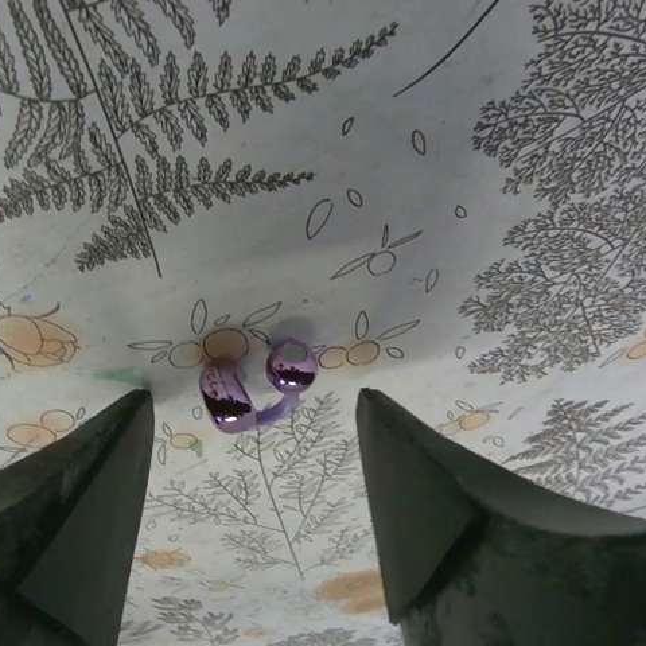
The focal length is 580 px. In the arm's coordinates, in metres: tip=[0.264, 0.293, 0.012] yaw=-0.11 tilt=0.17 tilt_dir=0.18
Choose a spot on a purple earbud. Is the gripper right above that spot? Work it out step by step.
Purple earbud: at (292, 366)
Going straight down, the gripper lands at: (254, 401)
Offset right in the image: about 0.010 m
Offset up in the image: about 0.010 m
Image right, in the arm's axes = (cos(yaw), sin(yaw)) = (cos(-0.11), sin(-0.11)) = (0.994, -0.110)
Image up, in the arm's axes = (-sin(yaw), cos(yaw)) = (0.110, 0.994)
Move = offset right * image right + offset up * image up = 0.010 * (0.994, -0.110) + 0.010 * (0.110, 0.994) = (0.011, 0.009) m
Target = tip + move = (0.264, 0.293) + (0.011, 0.009) = (0.275, 0.302) m
Distance to move = sqrt(0.011^2 + 0.009^2) = 0.014 m
Lined up (within 0.02 m)? 0.014 < 0.02, so yes
